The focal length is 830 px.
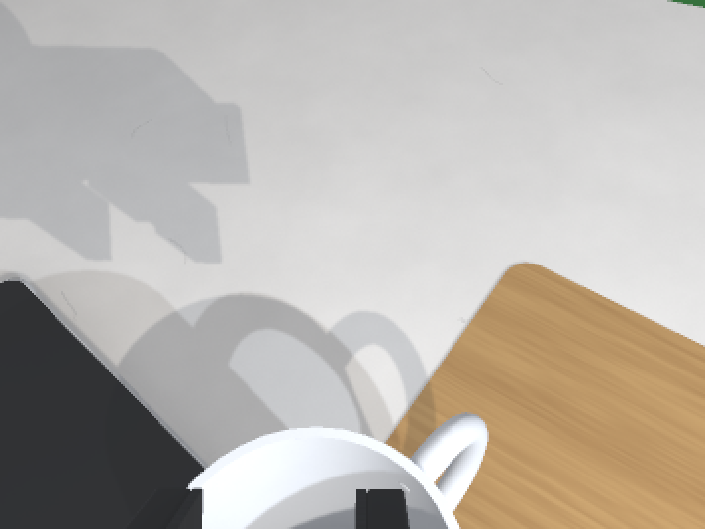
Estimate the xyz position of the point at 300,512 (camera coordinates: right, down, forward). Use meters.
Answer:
(-0.018, 0.084, 0.286)

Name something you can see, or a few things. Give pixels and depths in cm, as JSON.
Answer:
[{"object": "phone", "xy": [36, 432], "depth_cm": 33.7}]

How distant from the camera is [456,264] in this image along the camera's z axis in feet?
1.255

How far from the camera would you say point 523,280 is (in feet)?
1.227

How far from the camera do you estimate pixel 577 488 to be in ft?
1.039

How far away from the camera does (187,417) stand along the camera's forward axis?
0.346 metres

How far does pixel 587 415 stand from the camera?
13.15 inches

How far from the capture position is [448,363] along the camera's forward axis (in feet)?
1.153

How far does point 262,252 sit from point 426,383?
0.103 meters

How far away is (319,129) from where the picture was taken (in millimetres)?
439

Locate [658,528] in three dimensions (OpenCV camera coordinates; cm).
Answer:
(11.3, 9.7, 30.6)

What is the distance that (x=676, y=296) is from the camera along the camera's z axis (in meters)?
0.365
